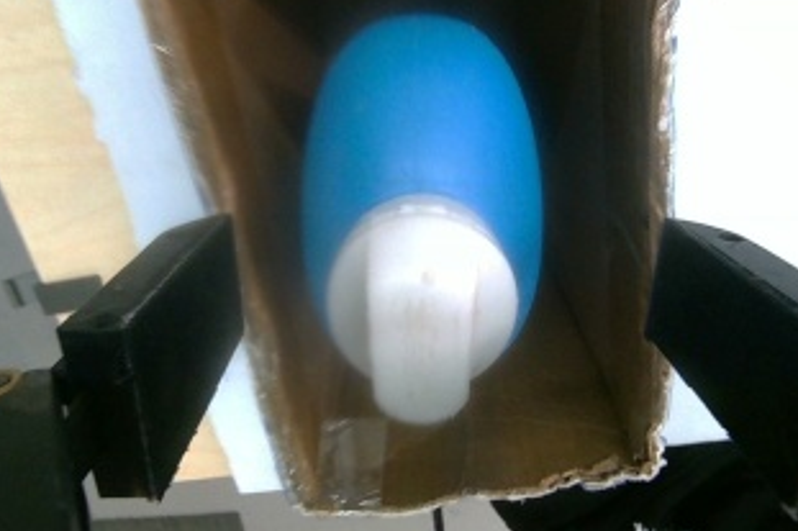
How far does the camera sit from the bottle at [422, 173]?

around 10.6 centimetres

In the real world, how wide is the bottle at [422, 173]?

around 5.1 centimetres

